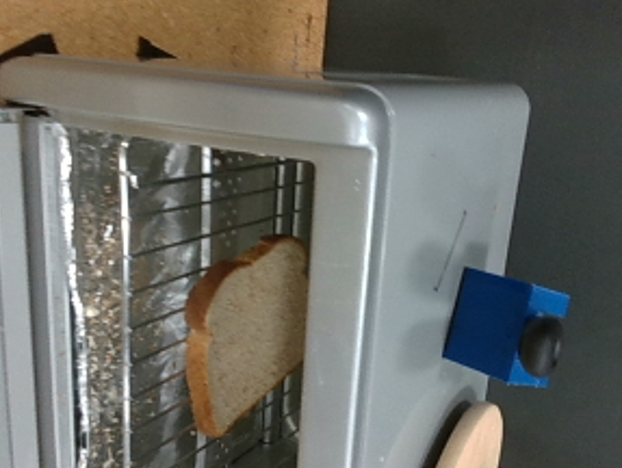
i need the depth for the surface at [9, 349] Approx. 338 mm
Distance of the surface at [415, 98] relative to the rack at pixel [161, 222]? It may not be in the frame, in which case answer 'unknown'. Approx. 183 mm
